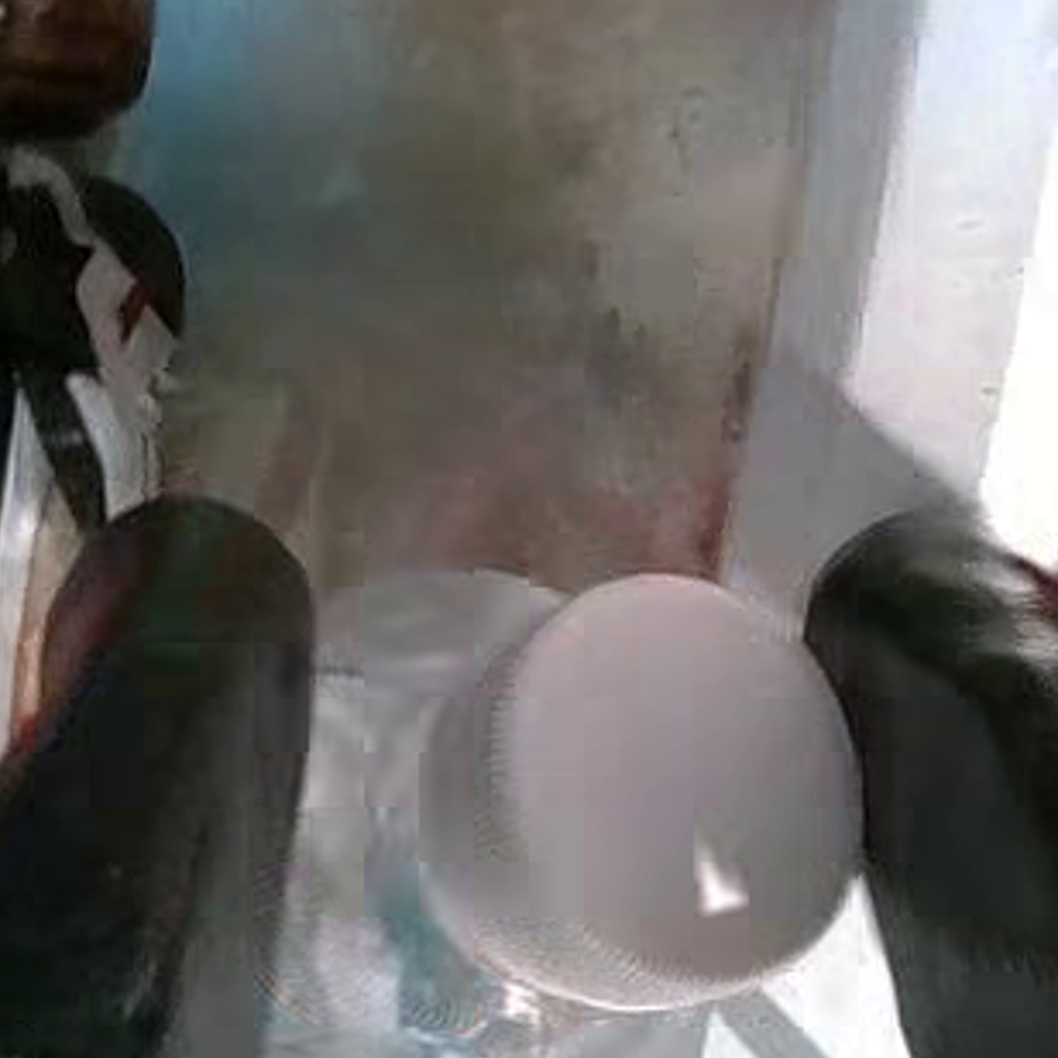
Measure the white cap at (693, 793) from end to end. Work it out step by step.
Real size ≈ 3.0 cm
Edges: (424, 793), (857, 793)
Apparent size = 857 - 424 = 433 px
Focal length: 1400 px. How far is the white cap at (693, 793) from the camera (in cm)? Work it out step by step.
Distance from the camera = focal length × real size / apparent size = 1400 × 3.0 / 433 = 9.7 cm
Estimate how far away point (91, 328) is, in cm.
34.3
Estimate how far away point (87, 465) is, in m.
0.339
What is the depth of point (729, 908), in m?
0.092
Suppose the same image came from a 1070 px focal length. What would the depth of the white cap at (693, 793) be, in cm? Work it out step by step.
Distance from the camera = focal length × real size / apparent size = 1070 × 3.0 / 433 = 7.4 cm
